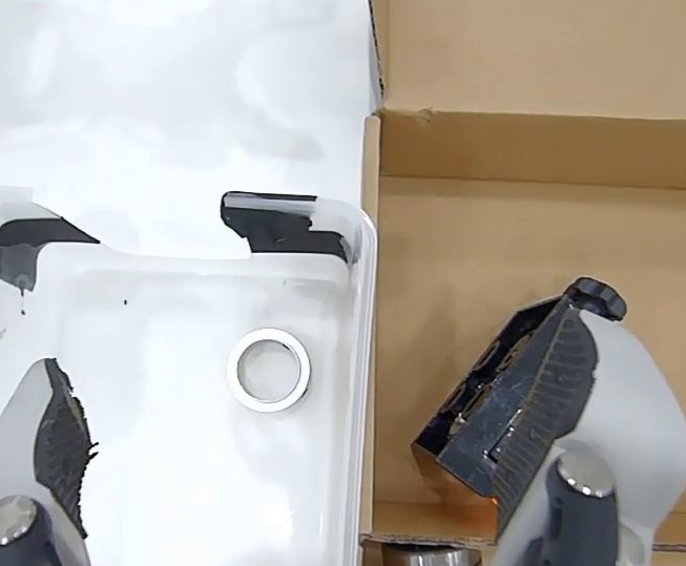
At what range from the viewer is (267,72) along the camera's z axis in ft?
1.136

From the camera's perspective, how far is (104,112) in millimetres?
343

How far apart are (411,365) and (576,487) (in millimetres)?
224

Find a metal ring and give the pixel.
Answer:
(270, 367)

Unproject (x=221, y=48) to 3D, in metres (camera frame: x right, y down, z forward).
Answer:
(-0.086, -0.158, 0.352)

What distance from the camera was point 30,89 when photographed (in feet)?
1.142

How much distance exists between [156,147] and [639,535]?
336 millimetres

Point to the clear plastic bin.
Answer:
(353, 427)

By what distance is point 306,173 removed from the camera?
1.079 ft

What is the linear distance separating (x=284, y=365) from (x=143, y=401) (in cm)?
8.8

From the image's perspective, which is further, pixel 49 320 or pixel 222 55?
pixel 222 55

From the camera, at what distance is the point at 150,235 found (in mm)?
321

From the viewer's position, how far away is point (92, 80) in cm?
34.9

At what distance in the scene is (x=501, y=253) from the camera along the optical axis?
1.035 feet

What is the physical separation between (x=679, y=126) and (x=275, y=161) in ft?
0.757

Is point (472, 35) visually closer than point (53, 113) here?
Yes

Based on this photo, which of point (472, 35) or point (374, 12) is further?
point (472, 35)

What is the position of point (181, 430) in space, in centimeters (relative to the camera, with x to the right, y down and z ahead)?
(-10.1, 8.9, 29.4)

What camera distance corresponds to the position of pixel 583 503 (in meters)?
0.074
